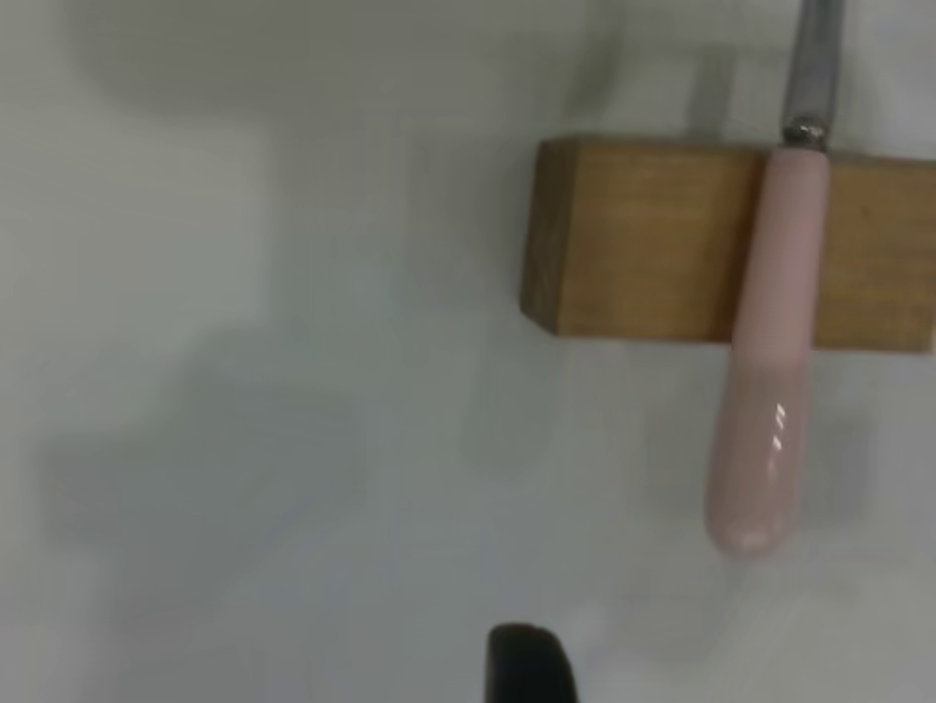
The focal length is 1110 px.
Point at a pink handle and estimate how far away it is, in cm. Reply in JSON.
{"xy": [756, 475], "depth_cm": 16.0}
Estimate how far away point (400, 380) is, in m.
0.211
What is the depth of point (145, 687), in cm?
22.3
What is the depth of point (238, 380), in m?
0.209
